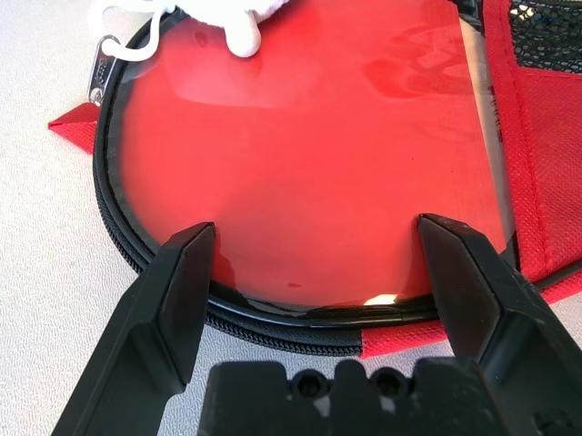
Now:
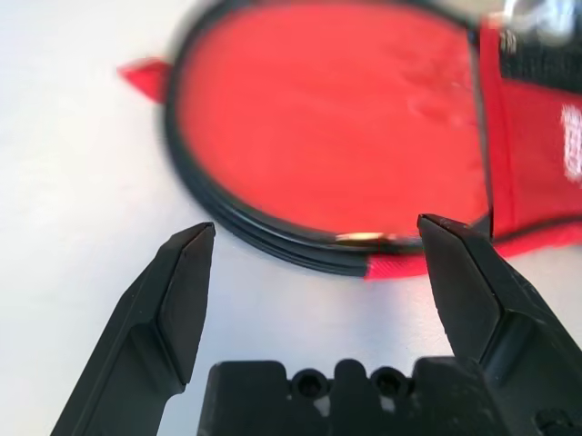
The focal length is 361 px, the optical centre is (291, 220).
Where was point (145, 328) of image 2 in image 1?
on the gripper
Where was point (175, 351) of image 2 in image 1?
on the gripper
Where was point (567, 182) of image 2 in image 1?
out of view
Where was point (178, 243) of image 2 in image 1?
on the gripper
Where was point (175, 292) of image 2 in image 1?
on the gripper
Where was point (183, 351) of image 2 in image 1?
on the gripper
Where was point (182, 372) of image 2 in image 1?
on the gripper
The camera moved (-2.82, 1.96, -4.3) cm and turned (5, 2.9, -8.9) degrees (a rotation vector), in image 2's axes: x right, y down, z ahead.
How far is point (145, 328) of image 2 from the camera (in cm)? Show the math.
Match in image 1: it moves with the camera, so can't triangulate
Estimated depth ≈ 7.4 cm
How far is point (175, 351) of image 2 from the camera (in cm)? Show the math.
Match in image 1: it moves with the camera, so can't triangulate
Estimated depth ≈ 8.1 cm
